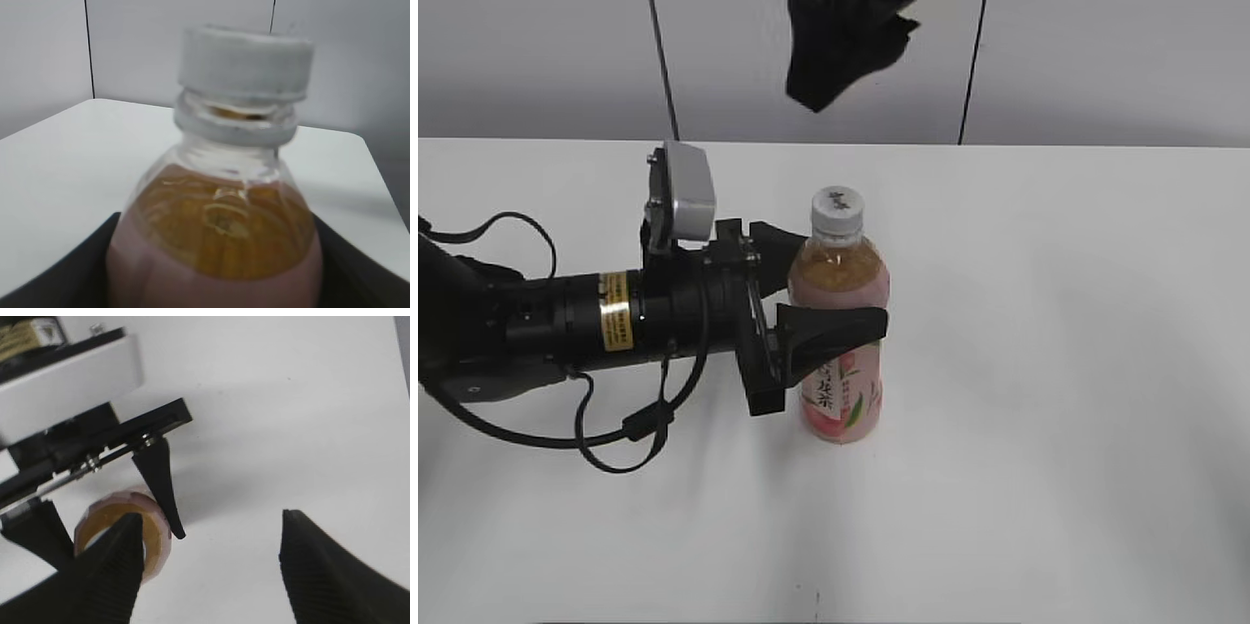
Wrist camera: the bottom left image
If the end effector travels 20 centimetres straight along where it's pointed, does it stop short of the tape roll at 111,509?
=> no
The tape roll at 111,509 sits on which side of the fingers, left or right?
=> left
